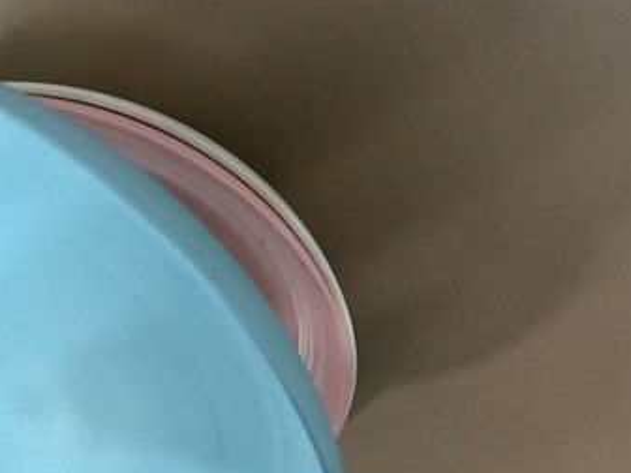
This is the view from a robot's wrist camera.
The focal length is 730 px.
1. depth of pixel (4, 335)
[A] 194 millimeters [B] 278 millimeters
[A] 194 millimeters
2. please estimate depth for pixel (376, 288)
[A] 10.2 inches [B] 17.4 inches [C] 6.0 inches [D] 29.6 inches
[A] 10.2 inches
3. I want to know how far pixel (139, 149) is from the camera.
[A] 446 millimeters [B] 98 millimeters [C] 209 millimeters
[C] 209 millimeters
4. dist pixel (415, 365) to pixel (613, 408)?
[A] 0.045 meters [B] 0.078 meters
[B] 0.078 meters
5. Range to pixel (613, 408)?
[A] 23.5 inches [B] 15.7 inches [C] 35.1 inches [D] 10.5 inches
[D] 10.5 inches
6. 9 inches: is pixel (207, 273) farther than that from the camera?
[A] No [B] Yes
[A] No
